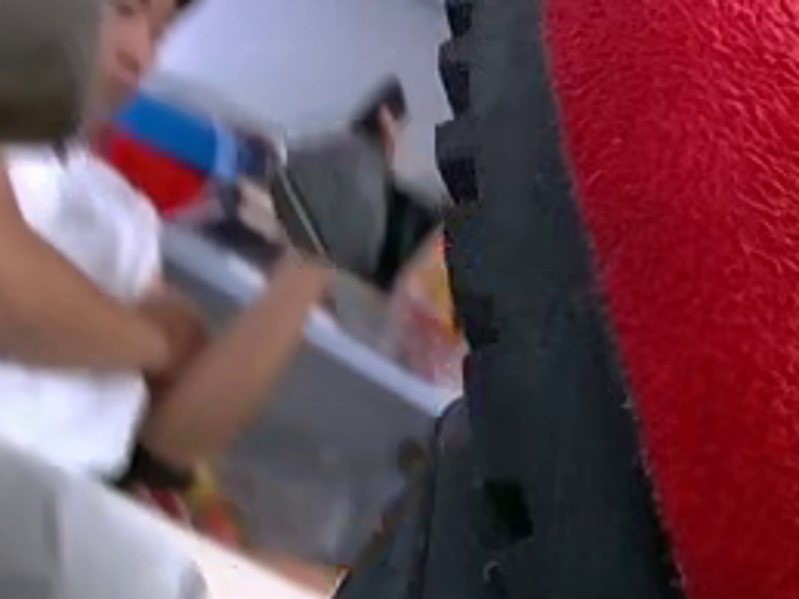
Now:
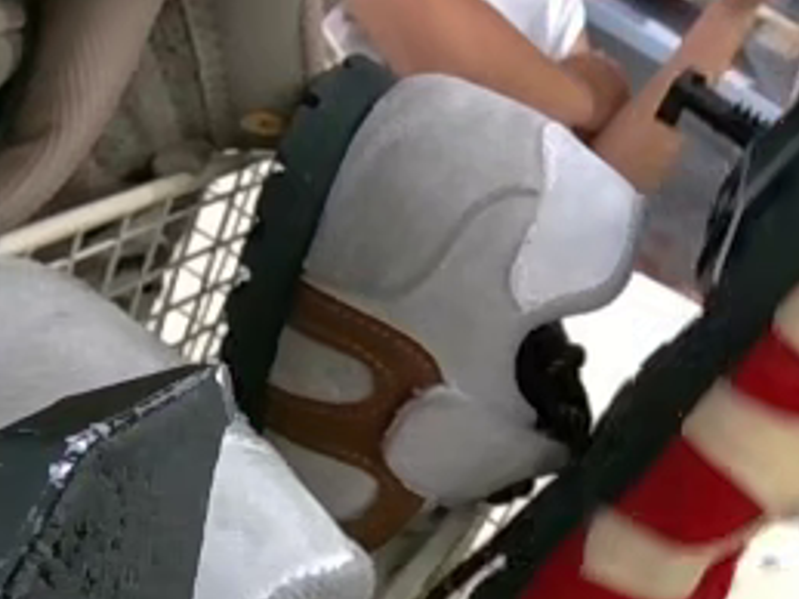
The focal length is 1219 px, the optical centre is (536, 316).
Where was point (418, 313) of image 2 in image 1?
out of view
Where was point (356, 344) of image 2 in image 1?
out of view
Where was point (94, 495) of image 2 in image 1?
on the gripper
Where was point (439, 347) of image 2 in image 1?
out of view
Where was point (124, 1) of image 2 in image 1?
out of view
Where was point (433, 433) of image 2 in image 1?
out of view
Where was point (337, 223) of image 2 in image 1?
out of view
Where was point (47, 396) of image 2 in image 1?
out of view
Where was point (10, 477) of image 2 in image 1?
on the gripper
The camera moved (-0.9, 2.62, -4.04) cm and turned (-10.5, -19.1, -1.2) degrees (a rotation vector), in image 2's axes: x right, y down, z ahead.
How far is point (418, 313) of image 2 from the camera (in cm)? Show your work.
Match in image 1: out of view, so can't triangulate
Depth ≈ 21.8 cm
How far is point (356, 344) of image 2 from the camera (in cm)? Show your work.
Match in image 1: out of view, so can't triangulate
Depth ≈ 22.1 cm
